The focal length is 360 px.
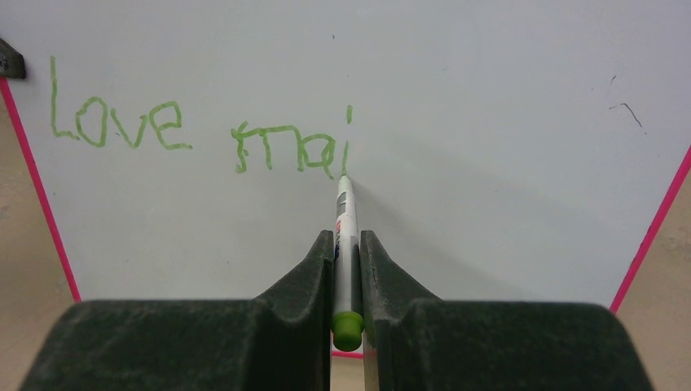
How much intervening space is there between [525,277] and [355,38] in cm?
19.2

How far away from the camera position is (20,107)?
217mm

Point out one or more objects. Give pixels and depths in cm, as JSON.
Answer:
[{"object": "white marker", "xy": [345, 208], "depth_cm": 17.1}]

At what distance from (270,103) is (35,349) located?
32.1cm

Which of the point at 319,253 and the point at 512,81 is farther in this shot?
the point at 512,81

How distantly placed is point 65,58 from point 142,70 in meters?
0.04

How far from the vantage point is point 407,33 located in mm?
186

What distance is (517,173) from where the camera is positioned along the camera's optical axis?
0.699ft

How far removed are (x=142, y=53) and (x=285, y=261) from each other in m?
0.16

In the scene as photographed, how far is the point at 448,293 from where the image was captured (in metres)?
0.26

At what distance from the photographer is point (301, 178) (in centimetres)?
22.6

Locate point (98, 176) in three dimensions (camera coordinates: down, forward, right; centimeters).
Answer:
(-1.7, 23.4, -17.0)

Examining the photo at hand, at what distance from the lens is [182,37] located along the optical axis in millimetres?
195

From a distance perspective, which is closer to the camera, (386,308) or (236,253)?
(386,308)

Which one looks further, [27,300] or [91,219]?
[27,300]

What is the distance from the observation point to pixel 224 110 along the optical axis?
21.1 cm

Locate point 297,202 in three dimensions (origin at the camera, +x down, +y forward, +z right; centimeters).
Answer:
(0.0, 23.3, -3.6)

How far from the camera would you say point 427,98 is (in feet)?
0.65
